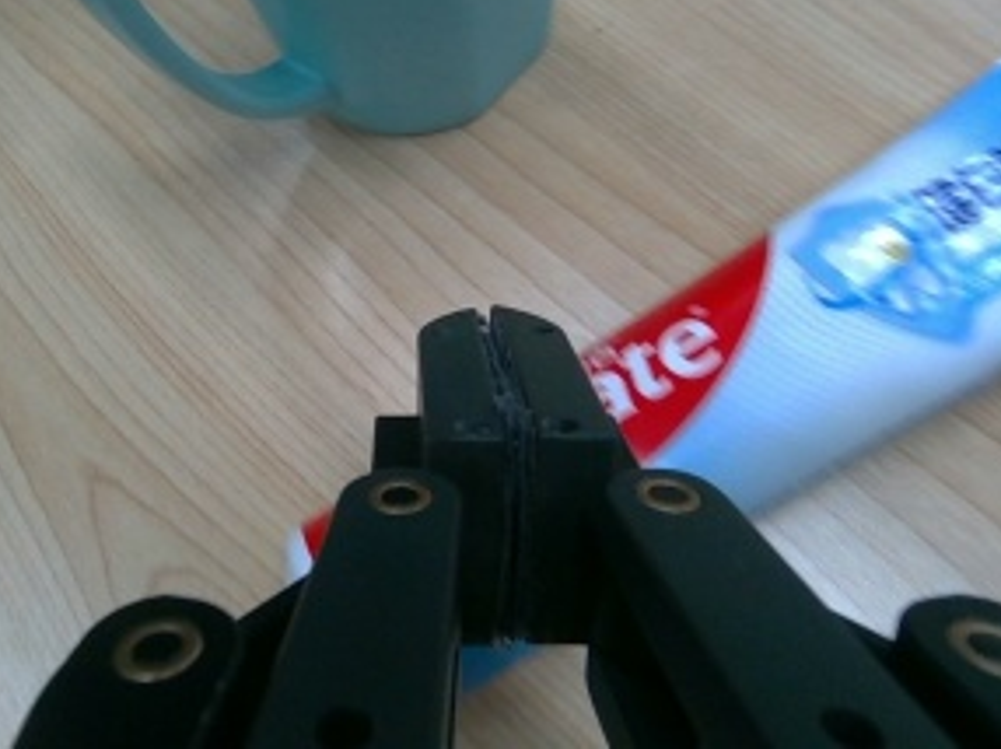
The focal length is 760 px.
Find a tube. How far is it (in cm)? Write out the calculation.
Position in the image: (887, 292)
Edges: (829, 193), (967, 391)
Size in the image = √((967 - 829)² + (391 - 193)²) = 241 px
True size ≈ 4.3 cm
Depth = focal length · true size / size in the image = 760 · 4.3 / 241 = 13.6 cm
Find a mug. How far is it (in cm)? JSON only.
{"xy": [379, 15], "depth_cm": 15.7}
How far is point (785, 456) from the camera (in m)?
0.125
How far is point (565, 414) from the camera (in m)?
0.080
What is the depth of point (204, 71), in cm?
15.5
